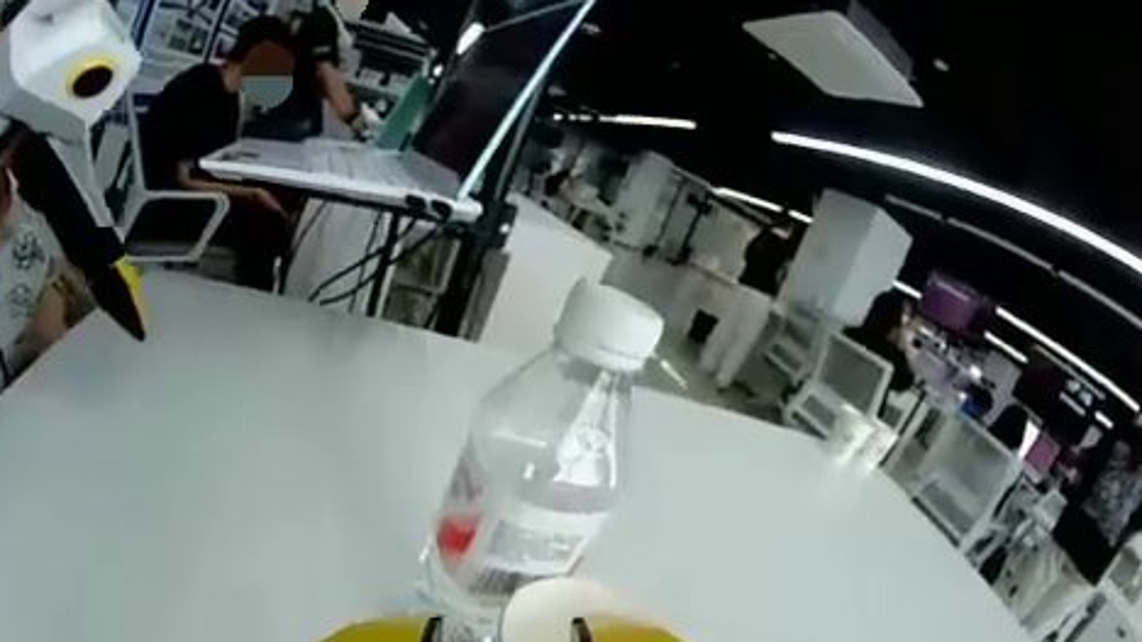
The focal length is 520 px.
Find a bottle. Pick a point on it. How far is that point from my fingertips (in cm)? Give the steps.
Where the fingertips would meet: at (543, 602), depth ≈ 12.8 cm
Bottle: at (538, 474), depth ≈ 16.2 cm
Ahead = object depth - fingertip depth = 16.2 - 12.8 = 3.4 cm
Right of the fingertips ≈ 0.1 cm
Down from the fingertips ≈ -2.9 cm
Straight-line distance = √(ahead² + right² + down²) = √(3.4² + 0.1² + (-2.9)²) = 4.5 cm
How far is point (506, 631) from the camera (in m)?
0.152
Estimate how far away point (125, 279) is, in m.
0.225
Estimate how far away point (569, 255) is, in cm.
191.3
